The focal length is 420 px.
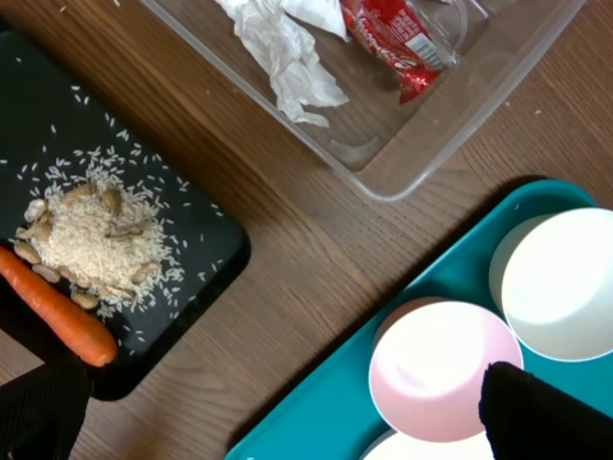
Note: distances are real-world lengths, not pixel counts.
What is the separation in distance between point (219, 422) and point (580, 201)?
361 millimetres

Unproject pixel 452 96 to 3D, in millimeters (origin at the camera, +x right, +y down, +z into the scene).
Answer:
(115, -105, 332)

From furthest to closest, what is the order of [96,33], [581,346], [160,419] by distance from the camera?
[160,419]
[581,346]
[96,33]

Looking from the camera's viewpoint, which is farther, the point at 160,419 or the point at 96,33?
the point at 160,419

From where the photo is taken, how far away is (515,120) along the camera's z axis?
34.0 centimetres

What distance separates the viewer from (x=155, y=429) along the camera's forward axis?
37.2 cm

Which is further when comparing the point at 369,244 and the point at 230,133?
the point at 369,244

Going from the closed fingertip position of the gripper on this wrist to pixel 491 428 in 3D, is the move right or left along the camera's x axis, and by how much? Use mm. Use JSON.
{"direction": "right", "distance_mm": 47}

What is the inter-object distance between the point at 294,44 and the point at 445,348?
26.8 cm

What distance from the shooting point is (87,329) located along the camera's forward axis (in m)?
0.324

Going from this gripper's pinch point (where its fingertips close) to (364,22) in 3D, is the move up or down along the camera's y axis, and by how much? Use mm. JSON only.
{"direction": "up", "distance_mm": 171}

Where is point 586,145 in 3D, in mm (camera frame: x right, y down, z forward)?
(229, -70, 348)

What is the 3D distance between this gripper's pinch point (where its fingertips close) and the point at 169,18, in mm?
223

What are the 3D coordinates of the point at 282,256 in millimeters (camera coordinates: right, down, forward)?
(-20, 22, 349)

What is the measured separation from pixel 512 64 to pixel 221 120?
20.3cm

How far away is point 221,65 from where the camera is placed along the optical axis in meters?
0.220

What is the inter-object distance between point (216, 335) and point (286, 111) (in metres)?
0.197

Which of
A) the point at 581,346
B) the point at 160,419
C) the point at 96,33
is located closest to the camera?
the point at 96,33

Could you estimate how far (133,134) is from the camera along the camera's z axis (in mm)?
318

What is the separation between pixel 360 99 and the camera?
0.326 metres

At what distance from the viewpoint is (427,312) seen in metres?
0.344

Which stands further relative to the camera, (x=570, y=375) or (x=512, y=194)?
(x=570, y=375)

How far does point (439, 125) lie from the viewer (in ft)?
1.100

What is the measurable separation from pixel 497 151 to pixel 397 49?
124 mm

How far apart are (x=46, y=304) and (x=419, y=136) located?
0.326 meters

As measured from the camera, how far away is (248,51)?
1.031 ft

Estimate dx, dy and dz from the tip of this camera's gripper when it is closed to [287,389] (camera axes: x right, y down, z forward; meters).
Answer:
(-0.011, 0.109, 0.277)
